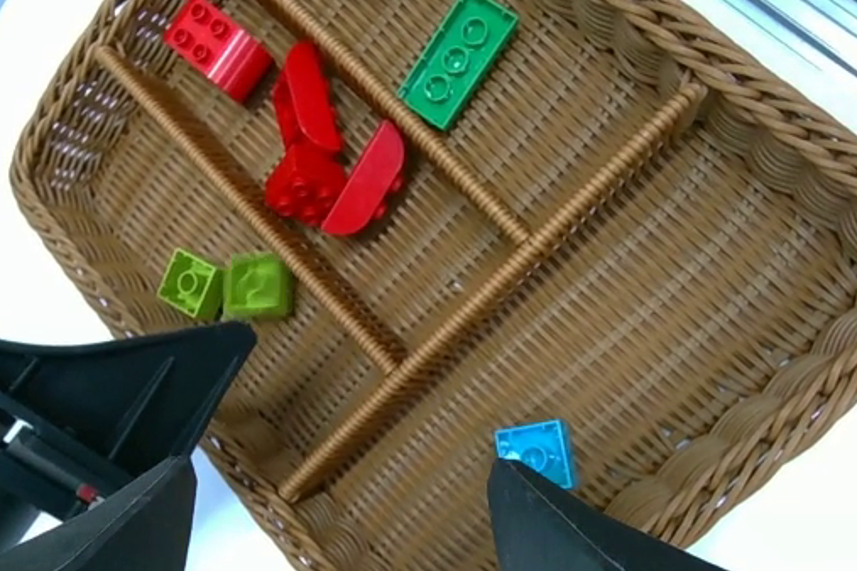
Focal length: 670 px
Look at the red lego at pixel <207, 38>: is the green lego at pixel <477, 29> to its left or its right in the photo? Right
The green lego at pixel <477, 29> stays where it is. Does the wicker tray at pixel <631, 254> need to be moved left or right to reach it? Left
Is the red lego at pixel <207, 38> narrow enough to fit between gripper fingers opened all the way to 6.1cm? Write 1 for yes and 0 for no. 1
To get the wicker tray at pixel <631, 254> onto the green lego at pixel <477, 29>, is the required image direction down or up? Up
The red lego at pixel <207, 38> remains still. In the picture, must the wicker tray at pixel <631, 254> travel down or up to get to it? Up
